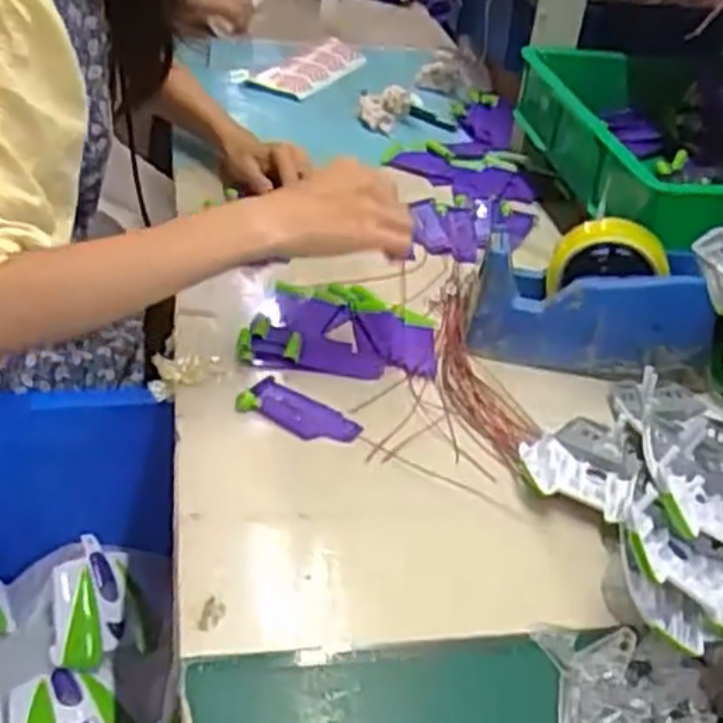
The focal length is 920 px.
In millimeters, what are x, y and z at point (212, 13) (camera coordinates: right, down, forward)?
(-225, -528, 1405)

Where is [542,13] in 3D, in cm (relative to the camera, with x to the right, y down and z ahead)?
(19.9, -38.1, 100.5)

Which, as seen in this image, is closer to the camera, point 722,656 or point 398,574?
point 722,656

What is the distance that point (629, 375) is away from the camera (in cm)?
74.9

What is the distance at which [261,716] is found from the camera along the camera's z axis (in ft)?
1.596

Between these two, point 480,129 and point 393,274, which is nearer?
point 393,274

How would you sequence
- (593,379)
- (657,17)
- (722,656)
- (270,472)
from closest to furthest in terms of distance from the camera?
(722,656) → (270,472) → (593,379) → (657,17)

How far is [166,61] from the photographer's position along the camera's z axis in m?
0.970

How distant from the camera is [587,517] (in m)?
0.622

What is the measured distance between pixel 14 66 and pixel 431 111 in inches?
26.65

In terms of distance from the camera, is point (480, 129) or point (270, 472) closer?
point (270, 472)

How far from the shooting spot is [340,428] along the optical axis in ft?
2.231

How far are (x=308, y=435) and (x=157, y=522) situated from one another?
20.2cm

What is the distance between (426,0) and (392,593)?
1354 mm

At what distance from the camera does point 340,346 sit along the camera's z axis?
77.4cm

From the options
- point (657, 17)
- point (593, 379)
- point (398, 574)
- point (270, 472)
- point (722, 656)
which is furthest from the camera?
point (657, 17)

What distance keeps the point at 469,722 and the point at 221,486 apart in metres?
0.228

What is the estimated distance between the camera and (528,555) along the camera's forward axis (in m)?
0.592

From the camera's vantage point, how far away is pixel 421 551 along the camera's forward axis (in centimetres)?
58.8

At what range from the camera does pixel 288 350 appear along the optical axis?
748 mm

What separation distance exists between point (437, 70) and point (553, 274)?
62.8cm

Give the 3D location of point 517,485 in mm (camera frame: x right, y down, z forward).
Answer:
(112, 89, 653)

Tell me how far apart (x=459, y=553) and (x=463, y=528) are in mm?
24
